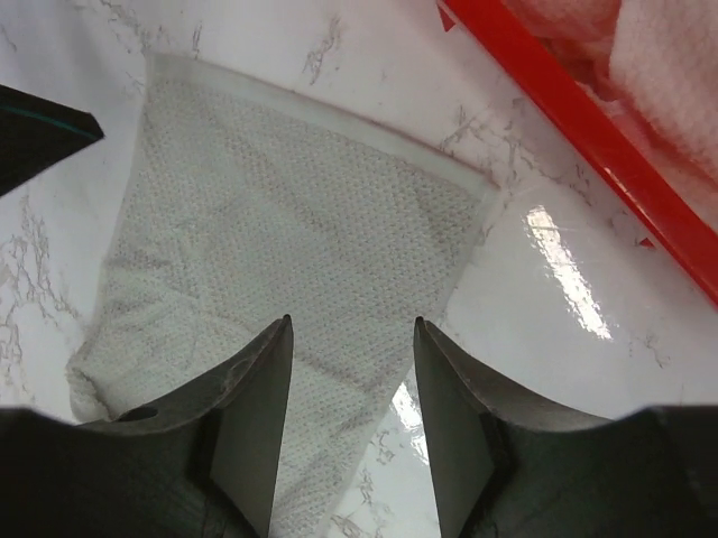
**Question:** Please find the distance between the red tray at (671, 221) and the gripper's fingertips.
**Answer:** 12 centimetres

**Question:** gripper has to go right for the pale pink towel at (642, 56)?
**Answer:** yes

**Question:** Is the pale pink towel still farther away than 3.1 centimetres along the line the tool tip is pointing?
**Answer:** yes

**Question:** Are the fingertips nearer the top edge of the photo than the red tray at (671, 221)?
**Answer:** no

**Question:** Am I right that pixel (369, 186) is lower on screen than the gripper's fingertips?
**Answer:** no

